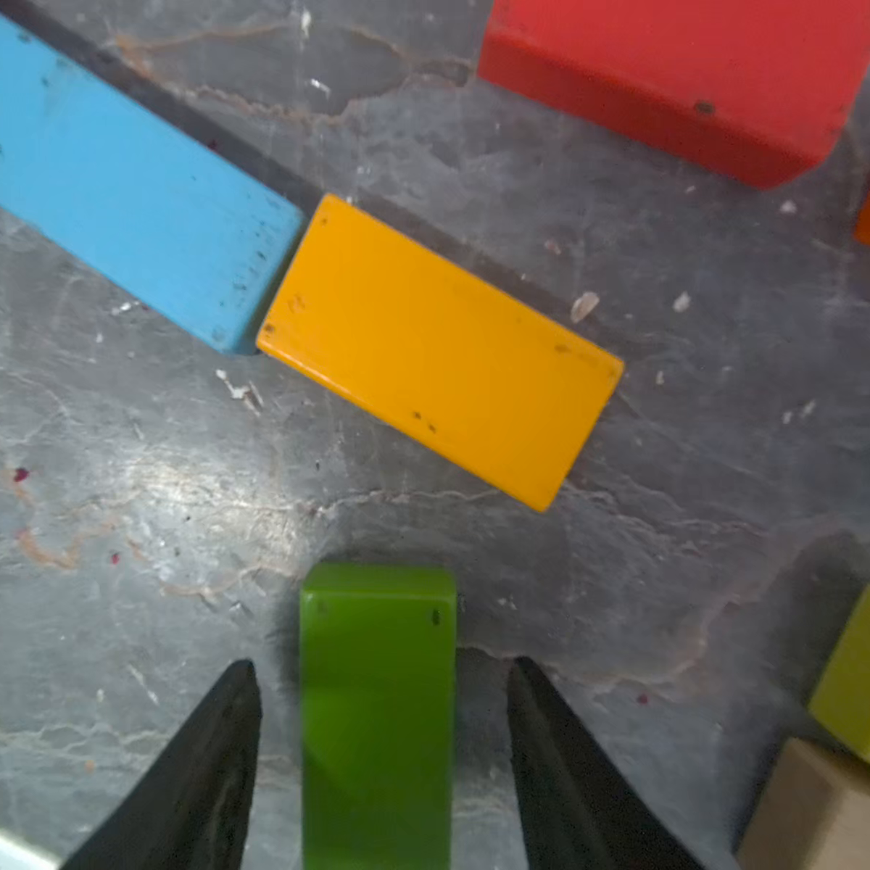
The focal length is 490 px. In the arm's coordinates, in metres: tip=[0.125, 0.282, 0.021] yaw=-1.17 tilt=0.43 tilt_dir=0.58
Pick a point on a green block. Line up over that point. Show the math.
Green block: pixel (380, 724)
Spot straight below the gripper: (388, 699)
Offset right in the picture ≈ -0.001 m
Offset up in the picture ≈ -0.003 m
Picture right, in the arm's axes = (cos(yaw), sin(yaw)) = (cos(-1.17), sin(-1.17)) = (0.390, -0.921)
Picture up, in the arm's axes = (-sin(yaw), cos(yaw)) = (0.921, 0.390)
Move = offset right * picture right + offset up * picture up = -0.001 * (0.390, -0.921) + (-0.003) * (0.921, 0.390) = (-0.003, 0.000) m
Target = tip + move = (0.125, 0.282) + (-0.003, 0.000) = (0.122, 0.282) m
Distance to move = sqrt((-0.003)^2 + 0.000^2) = 0.003 m
Lined up to begin with (within 0.02 m)? 0.003 < 0.02, so yes
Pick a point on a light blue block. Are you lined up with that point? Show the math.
Light blue block: pixel (80, 165)
Spot straight below the gripper: (388, 699)
Offset right in the picture ≈ -0.058 m
Offset up in the picture ≈ 0.095 m
Picture right, in the arm's axes = (cos(yaw), sin(yaw)) = (cos(-1.17), sin(-1.17)) = (0.390, -0.921)
Picture up, in the arm's axes = (-sin(yaw), cos(yaw)) = (0.921, 0.390)
Move = offset right * picture right + offset up * picture up = -0.058 * (0.390, -0.921) + 0.095 * (0.921, 0.390) = (0.065, 0.090) m
Target = tip + move = (0.125, 0.282) + (0.065, 0.090) = (0.190, 0.372) m
Distance to move = sqrt(0.065^2 + 0.090^2) = 0.111 m
Lined up (within 0.02 m)? 0.111 >= 0.02, so no
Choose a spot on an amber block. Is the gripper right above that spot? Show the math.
Amber block: pixel (438, 349)
Spot straight below the gripper: (388, 699)
Offset right in the picture ≈ 0.009 m
Offset up in the picture ≈ 0.063 m
Picture right, in the arm's axes = (cos(yaw), sin(yaw)) = (cos(-1.17), sin(-1.17)) = (0.390, -0.921)
Picture up, in the arm's axes = (-sin(yaw), cos(yaw)) = (0.921, 0.390)
Move = offset right * picture right + offset up * picture up = 0.009 * (0.390, -0.921) + 0.063 * (0.921, 0.390) = (0.062, 0.016) m
Target = tip + move = (0.125, 0.282) + (0.062, 0.016) = (0.187, 0.298) m
Distance to move = sqrt(0.062^2 + 0.016^2) = 0.064 m
Lined up (within 0.02 m)? 0.064 >= 0.02, so no
